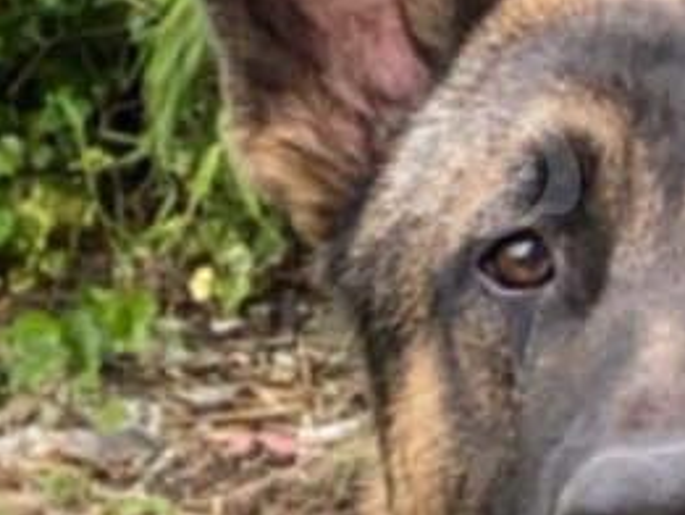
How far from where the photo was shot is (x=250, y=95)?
4317 mm

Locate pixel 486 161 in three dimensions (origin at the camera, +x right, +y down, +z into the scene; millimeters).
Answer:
(168, -111, 4054)

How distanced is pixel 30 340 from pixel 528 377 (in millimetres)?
3802

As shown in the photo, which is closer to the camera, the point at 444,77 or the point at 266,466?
the point at 444,77

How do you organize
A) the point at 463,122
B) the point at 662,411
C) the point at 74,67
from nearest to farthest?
the point at 662,411, the point at 463,122, the point at 74,67

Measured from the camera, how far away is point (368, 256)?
4207 mm

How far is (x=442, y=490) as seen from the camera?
13.2 feet

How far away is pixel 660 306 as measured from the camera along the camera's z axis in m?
3.71

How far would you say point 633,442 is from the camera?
3.51 meters

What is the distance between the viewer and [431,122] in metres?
4.26

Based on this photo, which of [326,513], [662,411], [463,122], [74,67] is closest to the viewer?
[662,411]

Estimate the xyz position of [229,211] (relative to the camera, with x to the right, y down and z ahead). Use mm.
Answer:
(-252, -103, 7806)

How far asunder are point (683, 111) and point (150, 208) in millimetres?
4610

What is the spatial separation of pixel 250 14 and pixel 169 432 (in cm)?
300

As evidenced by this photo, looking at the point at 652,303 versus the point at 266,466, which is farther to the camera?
the point at 266,466

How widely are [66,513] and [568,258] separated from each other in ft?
9.82

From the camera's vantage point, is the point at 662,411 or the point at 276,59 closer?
the point at 662,411

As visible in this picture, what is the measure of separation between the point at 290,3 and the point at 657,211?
699mm

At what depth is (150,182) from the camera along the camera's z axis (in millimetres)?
8469

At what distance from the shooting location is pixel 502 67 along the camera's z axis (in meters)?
4.19

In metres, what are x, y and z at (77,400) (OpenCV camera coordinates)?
(-0.55, 0.30, 7.34)

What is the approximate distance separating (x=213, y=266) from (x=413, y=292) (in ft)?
12.8

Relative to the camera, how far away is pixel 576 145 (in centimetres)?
393
